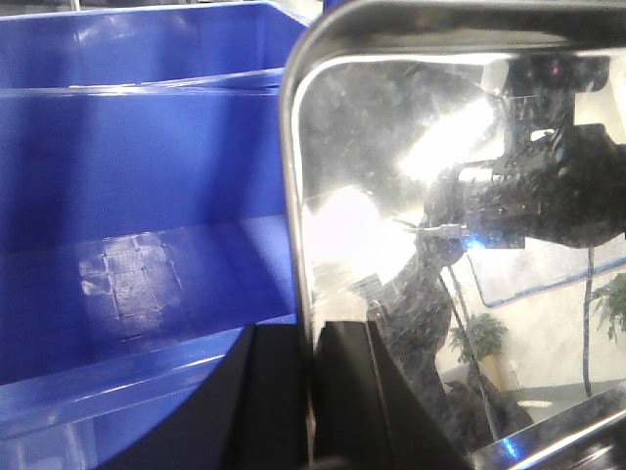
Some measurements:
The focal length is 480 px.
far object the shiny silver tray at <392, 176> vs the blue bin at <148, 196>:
The blue bin
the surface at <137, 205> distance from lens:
51.6 cm
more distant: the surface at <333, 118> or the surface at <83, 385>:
The surface at <83, 385>
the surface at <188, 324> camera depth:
45.5 cm
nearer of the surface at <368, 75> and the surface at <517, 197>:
The surface at <368, 75>
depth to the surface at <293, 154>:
13.8 cm
